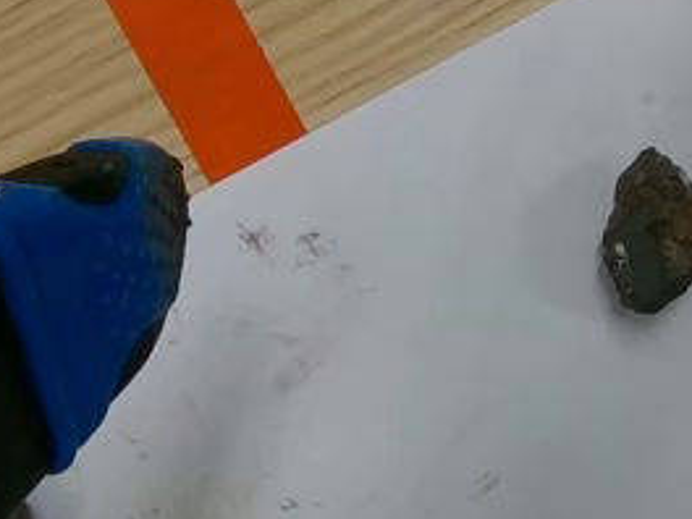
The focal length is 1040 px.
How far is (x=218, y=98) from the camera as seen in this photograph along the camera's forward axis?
7.57 inches

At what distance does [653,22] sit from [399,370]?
0.082 meters

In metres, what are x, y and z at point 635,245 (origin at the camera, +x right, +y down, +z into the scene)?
(0.051, -0.002, 0.177)

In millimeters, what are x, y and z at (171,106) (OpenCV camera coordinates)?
(-31, -28, 193)

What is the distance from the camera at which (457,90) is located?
19.0cm

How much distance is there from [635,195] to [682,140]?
2.2cm

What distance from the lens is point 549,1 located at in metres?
0.188

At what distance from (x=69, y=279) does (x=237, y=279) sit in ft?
0.327

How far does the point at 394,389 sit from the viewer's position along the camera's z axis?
0.197 m

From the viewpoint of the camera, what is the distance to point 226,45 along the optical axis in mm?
191

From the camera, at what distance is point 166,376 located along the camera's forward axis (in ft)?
0.651

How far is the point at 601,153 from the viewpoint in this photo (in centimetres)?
19.1

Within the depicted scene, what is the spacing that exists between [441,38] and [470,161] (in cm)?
2.4

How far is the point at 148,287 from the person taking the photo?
10.7cm

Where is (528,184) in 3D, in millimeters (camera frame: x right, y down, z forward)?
(34, -14, 192)

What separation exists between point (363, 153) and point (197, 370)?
0.050 metres

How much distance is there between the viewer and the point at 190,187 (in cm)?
19.4

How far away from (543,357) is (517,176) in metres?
0.035
